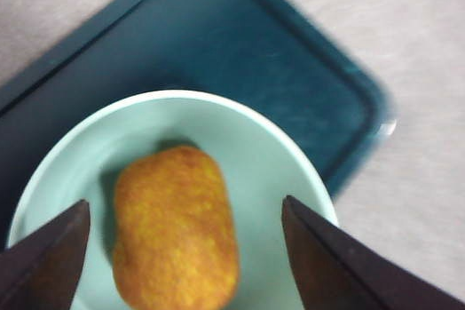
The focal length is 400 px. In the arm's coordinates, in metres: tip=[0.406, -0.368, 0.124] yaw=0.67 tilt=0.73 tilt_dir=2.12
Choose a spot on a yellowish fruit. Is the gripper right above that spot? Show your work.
Yellowish fruit: pixel (177, 232)
Where the gripper would land: (179, 223)
Offset right in the picture ≈ -0.002 m
Offset up in the picture ≈ -0.004 m
Picture right, in the arm's axes = (cos(yaw), sin(yaw)) = (cos(0.67), sin(0.67)) = (0.784, 0.621)
Picture up, in the arm's axes = (-sin(yaw), cos(yaw)) = (-0.621, 0.784)
Move = offset right × picture right + offset up × picture up = -0.002 × (0.784, 0.621) + (-0.004) × (-0.621, 0.784) = (0.001, -0.004) m
New position = tip + move = (0.406, -0.368) + (0.001, -0.004) = (0.407, -0.372) m
Distance to move = √(0.001² + (-0.004)²) = 0.004 m
Lined up (within 0.02 m)? 0.004 < 0.02, so yes
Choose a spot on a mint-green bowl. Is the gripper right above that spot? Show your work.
Mint-green bowl: pixel (270, 156)
Where the gripper would land: (179, 223)
Offset right in the picture ≈ 0.039 m
Offset up in the picture ≈ 0.029 m
Picture right, in the arm's axes = (cos(yaw), sin(yaw)) = (cos(0.67), sin(0.67)) = (0.784, 0.621)
Picture up, in the arm's axes = (-sin(yaw), cos(yaw)) = (-0.621, 0.784)
Move = offset right × picture right + offset up × picture up = 0.039 × (0.784, 0.621) + 0.029 × (-0.621, 0.784) = (0.013, 0.047) m
New position = tip + move = (0.406, -0.368) + (0.013, 0.047) = (0.419, -0.321) m
Distance to move = √(0.013² + 0.047²) = 0.049 m
Lined up (within 0.02 m)? 0.049 ≥ 0.02, so no
